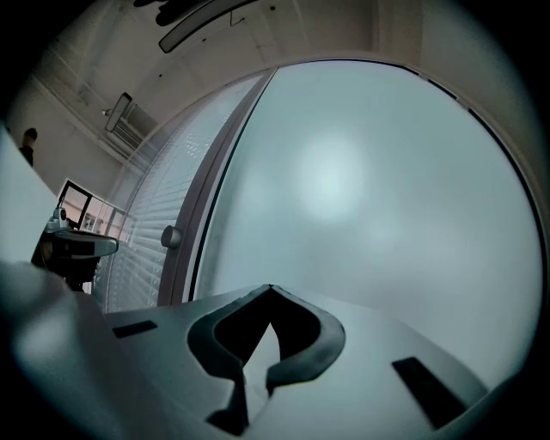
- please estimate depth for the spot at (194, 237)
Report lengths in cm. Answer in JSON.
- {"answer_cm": 14.9}
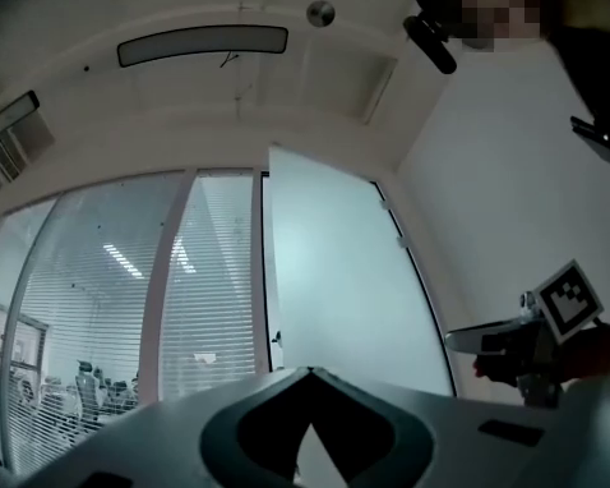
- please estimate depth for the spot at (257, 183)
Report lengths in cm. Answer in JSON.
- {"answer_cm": 120.5}
